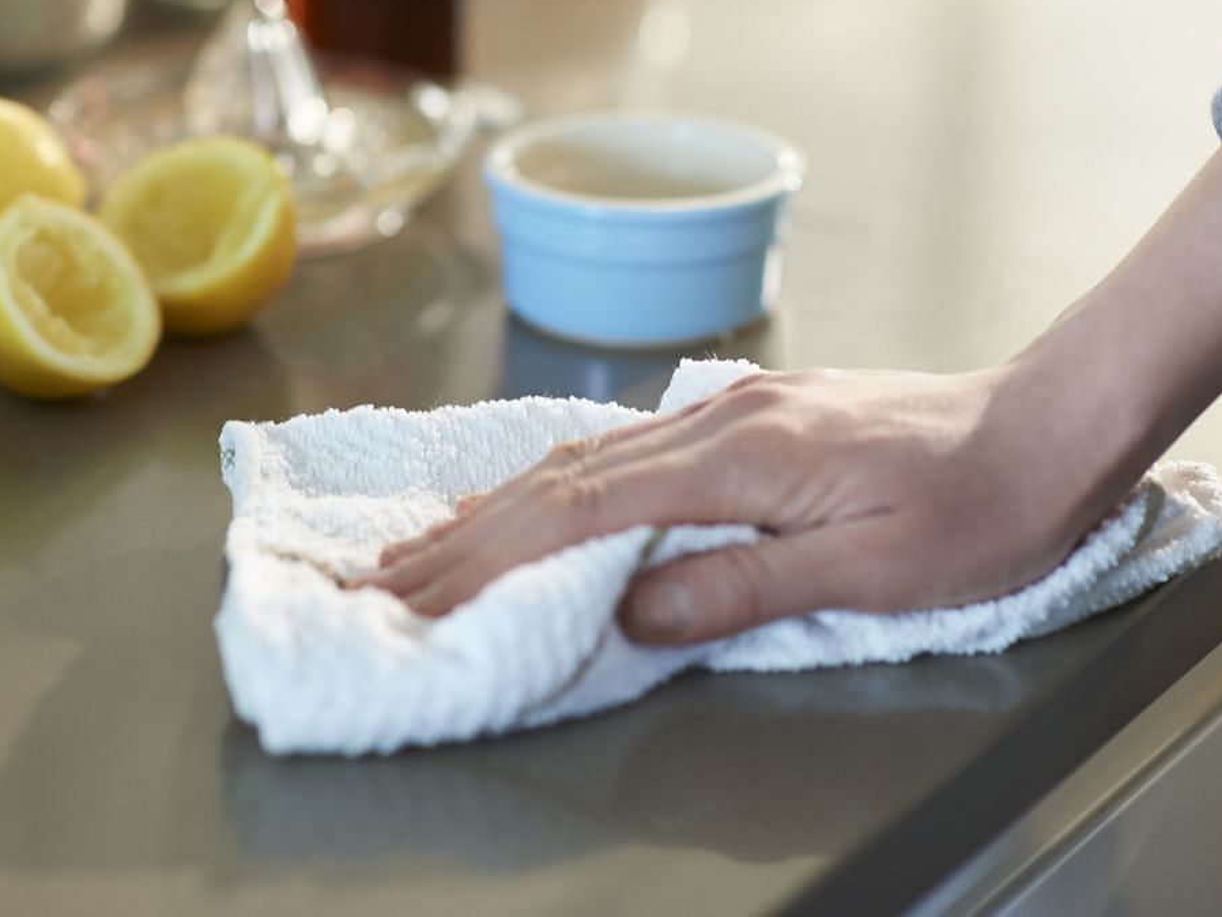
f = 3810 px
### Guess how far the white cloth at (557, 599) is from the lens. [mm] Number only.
906

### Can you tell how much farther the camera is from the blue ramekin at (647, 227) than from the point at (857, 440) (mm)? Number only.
167

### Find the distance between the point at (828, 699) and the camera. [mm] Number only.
935

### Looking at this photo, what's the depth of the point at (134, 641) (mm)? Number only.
957

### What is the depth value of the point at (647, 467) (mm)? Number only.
941

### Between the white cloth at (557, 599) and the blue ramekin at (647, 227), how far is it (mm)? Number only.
230

